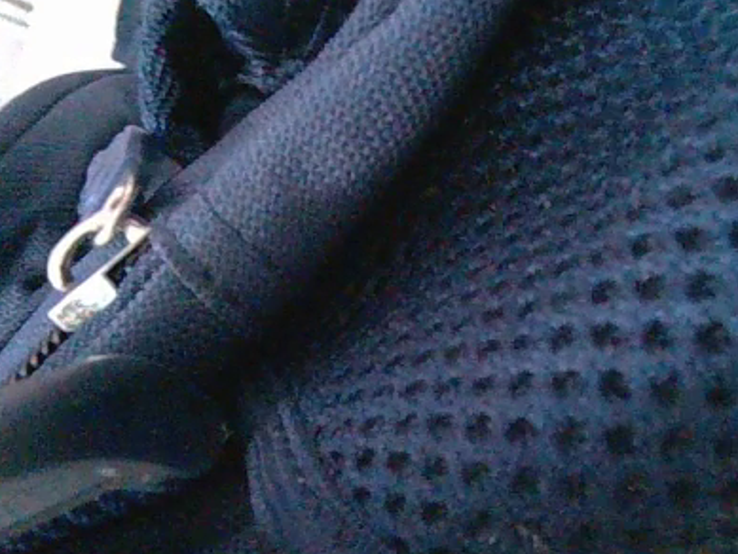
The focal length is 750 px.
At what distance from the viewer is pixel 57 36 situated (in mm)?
705

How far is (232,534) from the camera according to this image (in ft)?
0.23

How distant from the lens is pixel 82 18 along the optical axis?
0.65 meters

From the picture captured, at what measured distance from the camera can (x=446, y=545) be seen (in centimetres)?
5.9

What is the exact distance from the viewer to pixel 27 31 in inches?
33.88

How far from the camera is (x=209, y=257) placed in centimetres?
7.1

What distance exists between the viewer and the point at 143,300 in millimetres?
72

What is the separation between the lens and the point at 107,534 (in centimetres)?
6.9

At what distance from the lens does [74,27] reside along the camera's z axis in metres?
0.66
